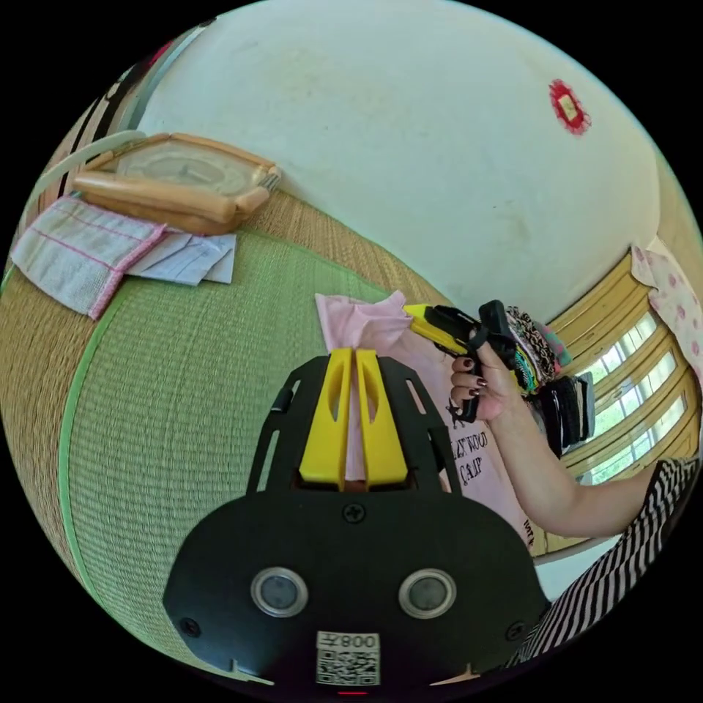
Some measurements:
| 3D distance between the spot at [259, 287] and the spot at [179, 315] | 13 cm |
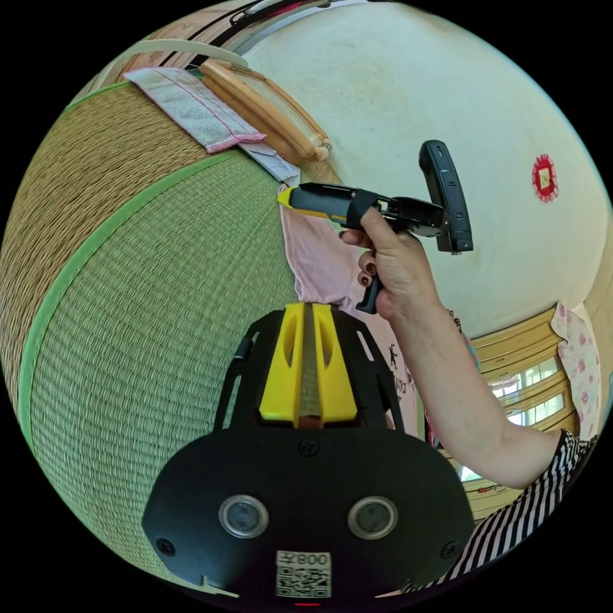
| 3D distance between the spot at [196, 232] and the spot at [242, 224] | 6 cm |
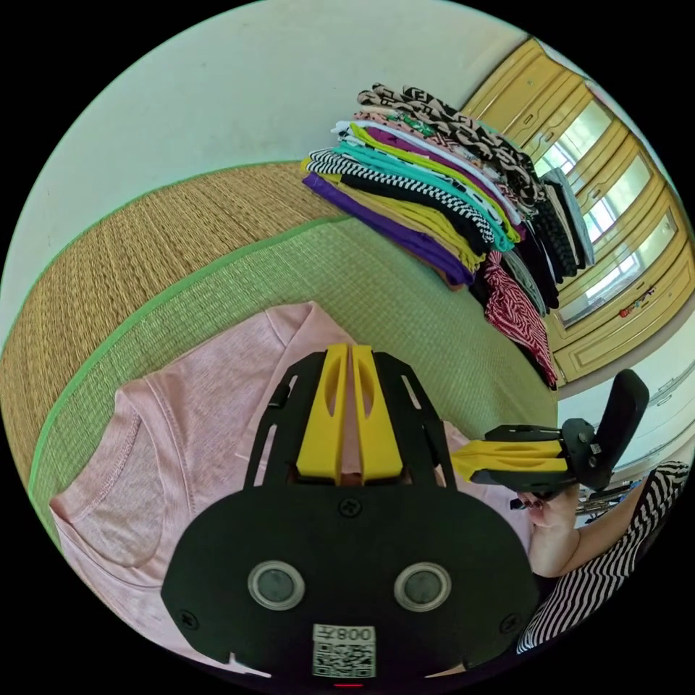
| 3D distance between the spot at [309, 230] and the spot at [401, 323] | 23 cm |
